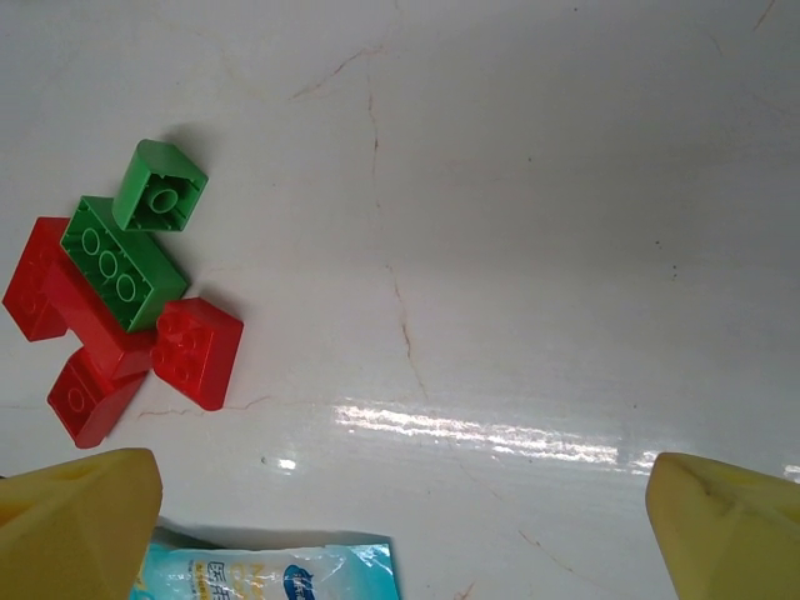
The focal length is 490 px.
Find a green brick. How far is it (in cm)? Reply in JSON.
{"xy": [126, 268], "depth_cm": 23.0}
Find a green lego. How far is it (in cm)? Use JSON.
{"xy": [163, 186], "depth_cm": 21.6}
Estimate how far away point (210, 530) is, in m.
0.255
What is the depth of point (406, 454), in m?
0.199
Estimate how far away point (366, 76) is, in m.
0.187
